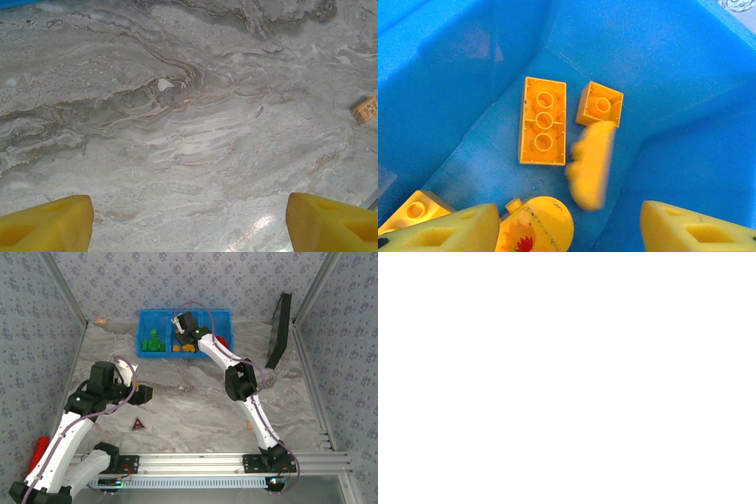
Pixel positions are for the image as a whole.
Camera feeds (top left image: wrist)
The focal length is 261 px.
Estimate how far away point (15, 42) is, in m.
0.31
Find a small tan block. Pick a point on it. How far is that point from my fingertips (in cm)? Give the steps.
Where the fingertips would meet: at (188, 208), depth ≈ 9.3 cm
Small tan block: at (367, 109), depth ≈ 44.3 cm
Ahead = object depth - fingertip depth = 44.3 - 9.3 = 35.0 cm
Right of the fingertips ≈ 31.3 cm
Down from the fingertips ≈ -3.7 cm
Straight-line distance = sqrt(ahead^2 + right^2 + down^2) = sqrt(35.0^2 + 31.3^2 + (-3.7)^2) = 47.1 cm
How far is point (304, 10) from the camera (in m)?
0.50
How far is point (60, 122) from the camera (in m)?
0.29
